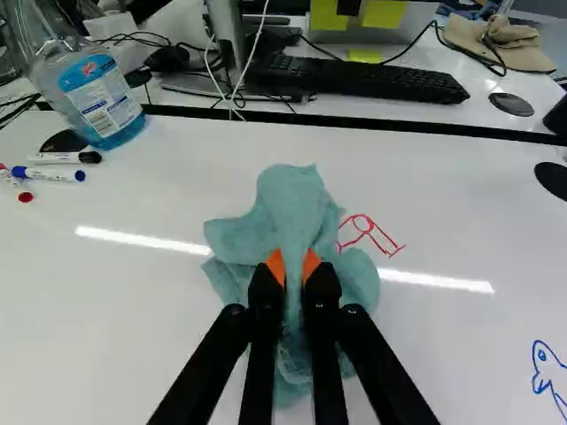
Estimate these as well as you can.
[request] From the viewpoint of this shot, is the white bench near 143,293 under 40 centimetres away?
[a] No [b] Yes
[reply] [b] Yes
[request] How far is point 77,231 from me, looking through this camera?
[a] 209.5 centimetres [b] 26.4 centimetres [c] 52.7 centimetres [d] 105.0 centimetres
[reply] [b] 26.4 centimetres
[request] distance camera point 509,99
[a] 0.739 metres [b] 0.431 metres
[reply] [b] 0.431 metres
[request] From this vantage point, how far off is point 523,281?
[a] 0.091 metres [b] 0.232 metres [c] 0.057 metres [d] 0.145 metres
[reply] [b] 0.232 metres
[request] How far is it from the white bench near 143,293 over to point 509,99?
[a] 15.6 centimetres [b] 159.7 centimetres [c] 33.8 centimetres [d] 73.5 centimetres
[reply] [d] 73.5 centimetres
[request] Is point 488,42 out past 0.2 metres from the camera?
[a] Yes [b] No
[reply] [a] Yes
